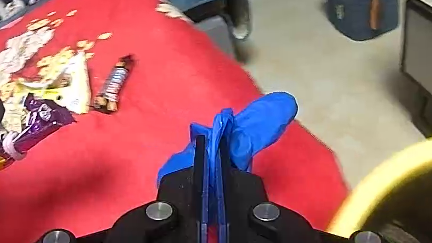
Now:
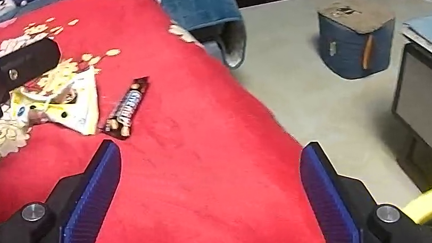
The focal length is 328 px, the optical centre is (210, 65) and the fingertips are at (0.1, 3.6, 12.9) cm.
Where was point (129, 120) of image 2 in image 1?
[116, 95]
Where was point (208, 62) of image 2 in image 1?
[192, 35]
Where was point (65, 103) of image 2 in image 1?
[61, 87]
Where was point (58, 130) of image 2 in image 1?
[55, 112]
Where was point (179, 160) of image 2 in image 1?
[159, 128]
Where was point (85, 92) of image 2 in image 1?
[77, 75]
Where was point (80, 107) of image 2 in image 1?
[74, 89]
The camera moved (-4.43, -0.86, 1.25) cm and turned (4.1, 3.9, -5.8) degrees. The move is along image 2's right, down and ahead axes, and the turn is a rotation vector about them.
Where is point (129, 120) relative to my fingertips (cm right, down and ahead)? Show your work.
In image 1: (116, 95)
Lens distortion: small
With the camera's turn undone = (116, 95) rotated by (-4.1, -3.9, 5.8) degrees = (87, 109)
Disparity in x = 87 - 129 = -42 px
Pixels from centre = 87 - 210 = -123 px
Depth = (focal length * move right - pixels from centre * move ahead) / disparity = (328 * (-4.43) - (-123) * 1.25) / (-42) = (-1453.04 - (-153.75)) / (-42) = -1299.29 / (-42) = 30.9 cm
Right of the camera ≈ -7.9 cm
Down from the camera ≈ 5.3 cm
From the fingertips = (right, down, depth) - fingertips = (-7.9, 5.3, 30.9) - (0.1, 3.6, 12.9) = (-8.0, 1.7, 18.0) cm
Between the fingers? no
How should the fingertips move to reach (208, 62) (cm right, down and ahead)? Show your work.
In image 1: (192, 35)
Lens distortion: small
With the camera's turn undone = (192, 35) rotated by (-4.1, -3.9, 5.8) degrees = (172, 56)
Disparity in x = 172 - 208 = -36 px
Pixels from centre = 172 - 210 = -38 px
Depth = (focal length * move right - pixels from centre * move ahead) / disparity = (328 * (-4.43) - (-38) * 1.25) / (-36) = (-1453.04 - (-47.5)) / (-36) = -1405.54 / (-36) = 39.0 cm
Right of the camera = (x - centre x) * depth / focal length = (208 - 210) * 39.0 / 328 = -0.2 cm
Down from the camera = (y - centre y) * depth / focal length = (62 - 65) * 39.0 / 328 = -0.4 cm
From the fingertips = (right, down, depth) - fingertips = (-0.2, -0.4, 39.0) - (0.1, 3.6, 12.9) = (-0.3, -4.0, 26.1) cm
Between the fingers? no
